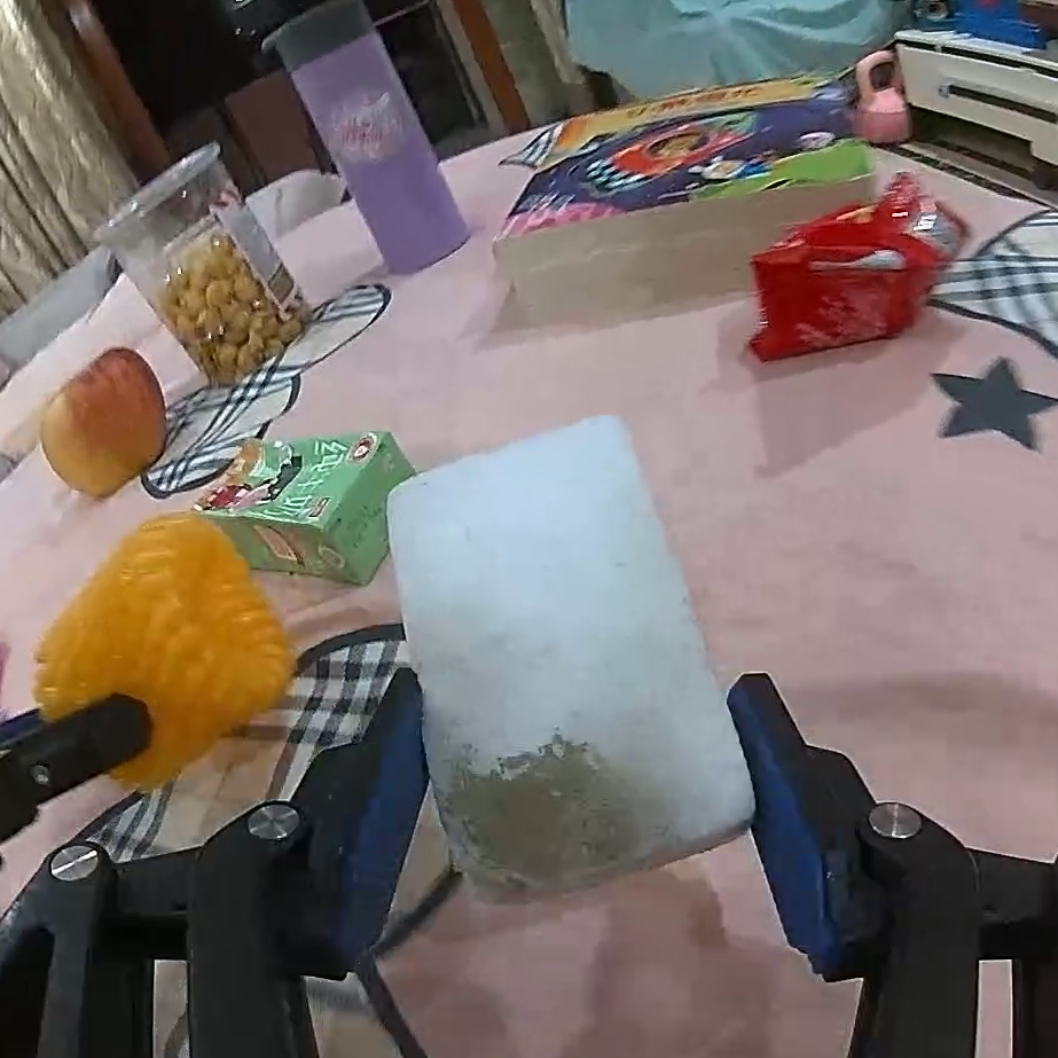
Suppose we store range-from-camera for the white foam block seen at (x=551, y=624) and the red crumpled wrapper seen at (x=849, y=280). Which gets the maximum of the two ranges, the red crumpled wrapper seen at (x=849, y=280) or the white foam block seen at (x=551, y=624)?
the red crumpled wrapper
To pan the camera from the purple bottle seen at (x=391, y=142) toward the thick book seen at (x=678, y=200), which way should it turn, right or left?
right
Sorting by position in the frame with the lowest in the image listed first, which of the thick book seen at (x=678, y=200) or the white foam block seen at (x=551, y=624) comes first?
the white foam block
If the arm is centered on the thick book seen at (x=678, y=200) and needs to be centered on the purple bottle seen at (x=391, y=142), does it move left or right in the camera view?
left
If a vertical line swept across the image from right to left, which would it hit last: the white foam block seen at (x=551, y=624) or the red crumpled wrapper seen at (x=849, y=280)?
the white foam block
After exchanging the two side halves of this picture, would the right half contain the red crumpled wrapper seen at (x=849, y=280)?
no
